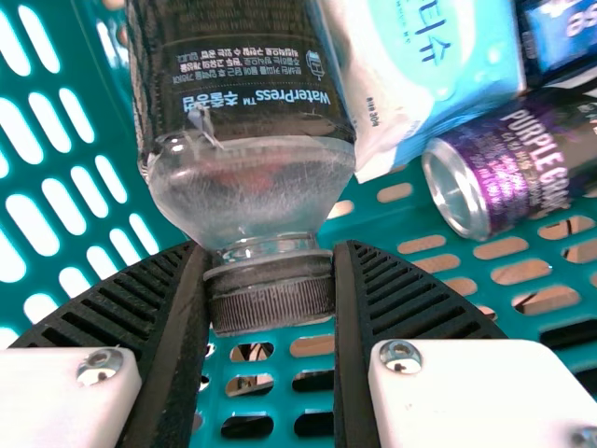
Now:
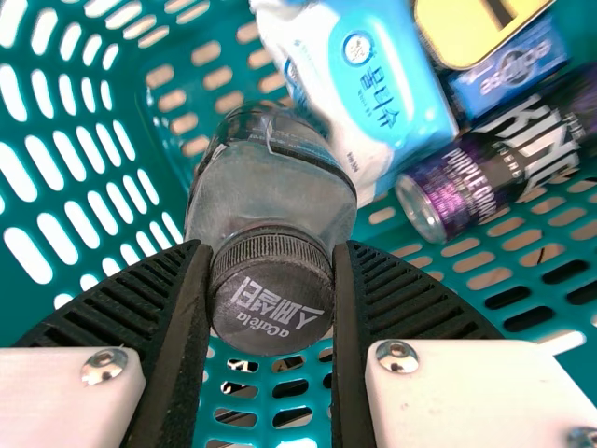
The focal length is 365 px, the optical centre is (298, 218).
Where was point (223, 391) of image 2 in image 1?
hidden
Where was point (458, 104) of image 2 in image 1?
[530, 46]
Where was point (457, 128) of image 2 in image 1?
[524, 80]
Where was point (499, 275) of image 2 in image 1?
[563, 299]
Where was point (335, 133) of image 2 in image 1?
[353, 63]
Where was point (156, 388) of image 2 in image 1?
on the gripper
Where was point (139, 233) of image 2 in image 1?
[48, 180]
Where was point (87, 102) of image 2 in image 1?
out of view
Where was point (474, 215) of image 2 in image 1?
[535, 206]
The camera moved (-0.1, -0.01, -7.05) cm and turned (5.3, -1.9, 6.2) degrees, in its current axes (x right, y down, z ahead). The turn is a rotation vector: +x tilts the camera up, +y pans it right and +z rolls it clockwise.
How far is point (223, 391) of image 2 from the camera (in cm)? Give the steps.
In image 1: hidden, so can't triangulate
Depth by eye: about 20.8 cm
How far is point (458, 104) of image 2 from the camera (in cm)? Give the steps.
In image 1: (530, 46)
Lens distortion: small
Without the rotation = (530, 46) rotated by (-5.3, 1.9, -6.2) degrees = (519, 59)
Shift in x = 519 - 458 = 61 px
Pixels from centre = 519 - 298 = 221 px
Depth = (focal length * move right - pixels from centre * move ahead) / shift = (365 * (-0.1) - 221 * (-7.05)) / 61 = (-36.5 - (-1558.05)) / 61 = 1521.55 / 61 = 24.9 cm
